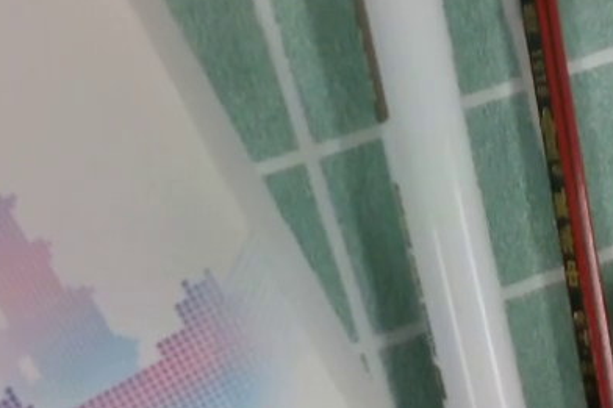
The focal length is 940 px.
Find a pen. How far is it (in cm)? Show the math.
Pixel: (430, 221)
Endpoints: (406, 230), (486, 214)
Apparent size = sqrt((486 - 406)^2 + (230 - 214)^2) = 82 px
Real size ≈ 1.4 cm
Depth = focal length * real size / apparent size = 940 * 1.4 / 82 = 16.0 cm
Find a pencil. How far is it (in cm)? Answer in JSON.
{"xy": [557, 141], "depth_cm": 17.6}
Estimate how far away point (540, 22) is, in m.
0.173
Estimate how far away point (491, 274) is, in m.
0.169
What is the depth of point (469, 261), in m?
0.167
